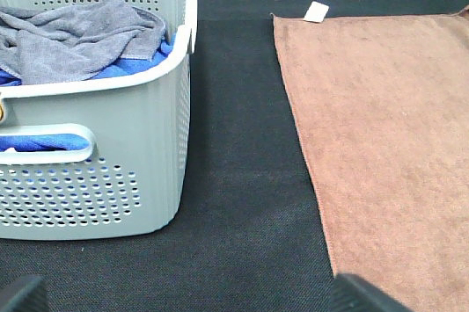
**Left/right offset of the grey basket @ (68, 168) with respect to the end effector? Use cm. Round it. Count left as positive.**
+9

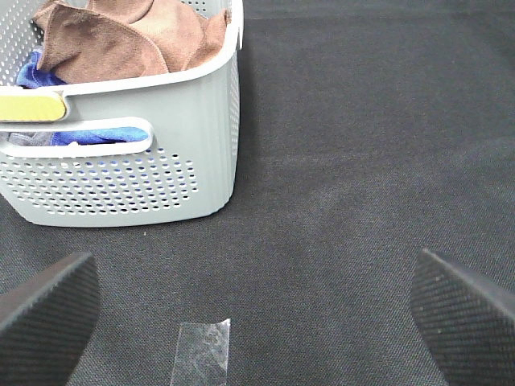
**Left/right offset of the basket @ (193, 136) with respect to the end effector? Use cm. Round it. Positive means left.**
+5

